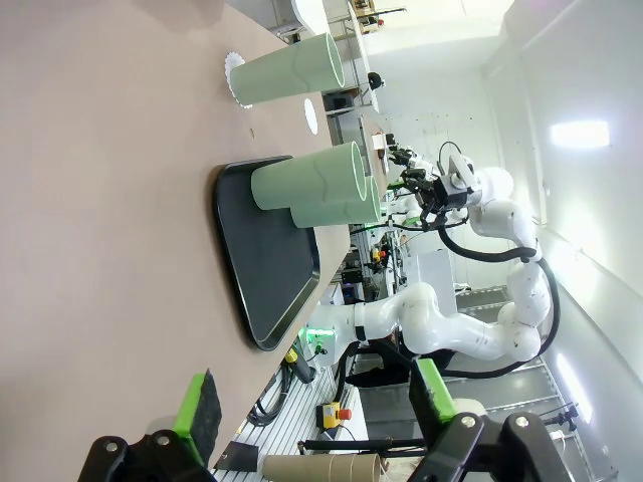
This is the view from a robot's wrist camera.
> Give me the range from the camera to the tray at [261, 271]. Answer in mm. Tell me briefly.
530 millimeters.
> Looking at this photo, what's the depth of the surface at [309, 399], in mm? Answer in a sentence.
It's about 1019 millimeters away.
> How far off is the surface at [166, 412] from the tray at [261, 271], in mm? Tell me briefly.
Approximately 270 millimeters.
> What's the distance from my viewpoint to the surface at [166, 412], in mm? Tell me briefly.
Maybe 293 millimeters.
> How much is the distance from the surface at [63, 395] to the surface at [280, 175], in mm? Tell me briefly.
Roughly 393 millimeters.
